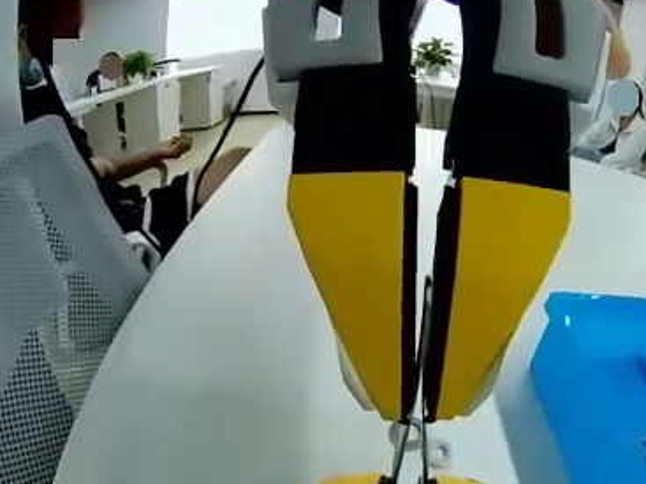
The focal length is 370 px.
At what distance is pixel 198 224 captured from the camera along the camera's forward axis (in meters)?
0.351

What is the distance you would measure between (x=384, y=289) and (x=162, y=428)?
6.32 inches

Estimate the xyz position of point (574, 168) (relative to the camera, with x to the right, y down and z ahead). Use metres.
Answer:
(0.485, -0.171, 0.612)

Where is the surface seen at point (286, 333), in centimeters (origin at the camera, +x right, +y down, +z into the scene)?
(-2.3, 5.4, 22.0)

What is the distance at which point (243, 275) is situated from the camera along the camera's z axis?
0.274m

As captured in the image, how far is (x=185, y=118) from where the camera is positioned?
3.984m

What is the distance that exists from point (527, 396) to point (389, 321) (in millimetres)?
164

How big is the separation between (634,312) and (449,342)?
0.199 m

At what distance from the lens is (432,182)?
0.453 meters

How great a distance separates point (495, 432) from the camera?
0.500 ft

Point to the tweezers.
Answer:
(409, 469)

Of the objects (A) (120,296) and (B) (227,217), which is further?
(B) (227,217)

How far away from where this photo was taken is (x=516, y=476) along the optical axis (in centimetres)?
12.9

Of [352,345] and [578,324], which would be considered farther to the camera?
[578,324]

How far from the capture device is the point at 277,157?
0.529 m

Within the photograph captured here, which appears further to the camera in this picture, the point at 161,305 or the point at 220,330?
the point at 161,305

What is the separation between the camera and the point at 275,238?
32.3cm

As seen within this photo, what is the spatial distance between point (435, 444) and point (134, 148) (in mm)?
3750
